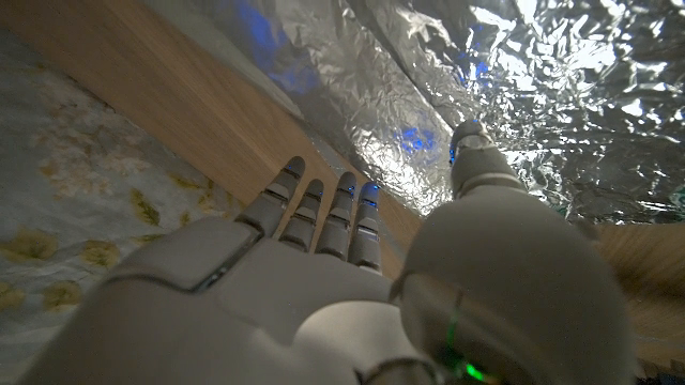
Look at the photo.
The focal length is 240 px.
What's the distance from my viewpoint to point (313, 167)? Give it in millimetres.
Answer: I'd estimate 271 millimetres.
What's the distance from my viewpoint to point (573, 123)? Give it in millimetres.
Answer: I'd estimate 139 millimetres.
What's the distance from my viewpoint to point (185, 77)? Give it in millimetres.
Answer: I'd estimate 213 millimetres.
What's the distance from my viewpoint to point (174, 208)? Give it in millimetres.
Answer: I'd estimate 342 millimetres.
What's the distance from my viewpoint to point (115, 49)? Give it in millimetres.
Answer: I'd estimate 211 millimetres.
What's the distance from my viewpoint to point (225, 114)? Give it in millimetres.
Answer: I'd estimate 240 millimetres.
